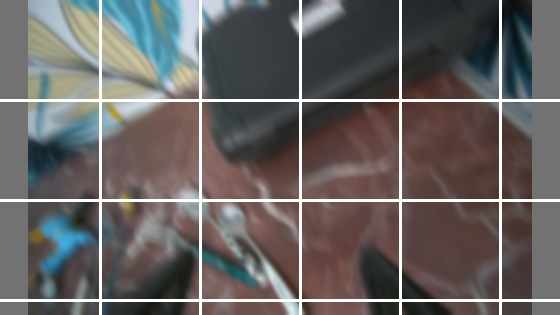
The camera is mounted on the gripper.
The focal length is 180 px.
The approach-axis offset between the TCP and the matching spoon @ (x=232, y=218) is 5 inches.
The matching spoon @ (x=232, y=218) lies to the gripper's left.
